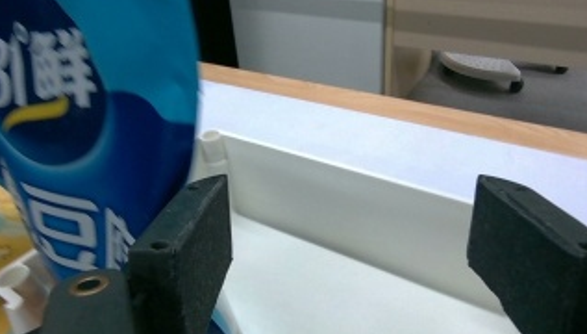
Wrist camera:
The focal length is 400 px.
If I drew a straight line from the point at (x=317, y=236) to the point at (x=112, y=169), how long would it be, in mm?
216 millimeters

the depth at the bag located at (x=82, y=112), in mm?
148 millimeters

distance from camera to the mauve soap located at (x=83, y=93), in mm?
no mauve soap visible

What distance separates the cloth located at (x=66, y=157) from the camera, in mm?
not in this picture

